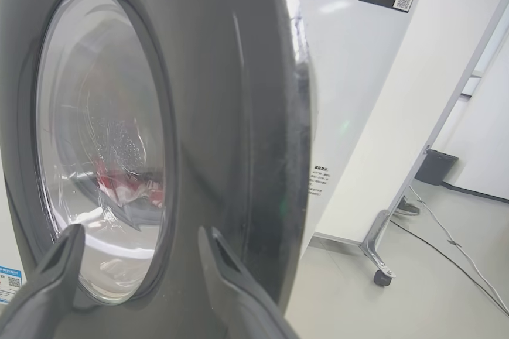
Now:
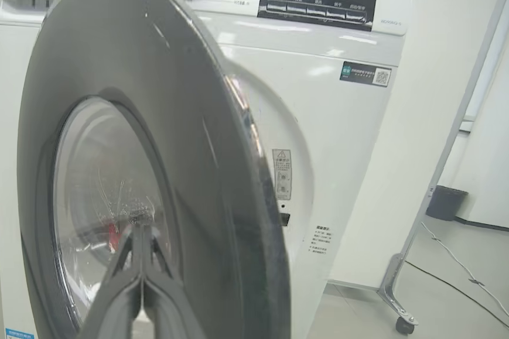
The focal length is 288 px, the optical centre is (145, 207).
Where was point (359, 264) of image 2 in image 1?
[346, 219]
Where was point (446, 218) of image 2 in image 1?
[433, 182]
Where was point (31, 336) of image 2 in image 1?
[19, 272]
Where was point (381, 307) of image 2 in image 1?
[361, 261]
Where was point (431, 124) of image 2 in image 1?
[439, 77]
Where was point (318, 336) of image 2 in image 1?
[299, 284]
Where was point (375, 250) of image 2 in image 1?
[363, 206]
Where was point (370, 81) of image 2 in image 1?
[391, 4]
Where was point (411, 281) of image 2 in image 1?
[393, 238]
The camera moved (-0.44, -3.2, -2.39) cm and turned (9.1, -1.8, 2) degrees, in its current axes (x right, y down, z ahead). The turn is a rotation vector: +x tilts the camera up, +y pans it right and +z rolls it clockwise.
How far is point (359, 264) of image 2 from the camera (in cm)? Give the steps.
In image 1: (346, 219)
Lens distortion: too large to triangulate
Depth by eye ~ 112.5 cm
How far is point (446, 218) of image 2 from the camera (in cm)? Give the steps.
In image 1: (433, 182)
Lens distortion: too large to triangulate
Depth by eye ~ 268.0 cm
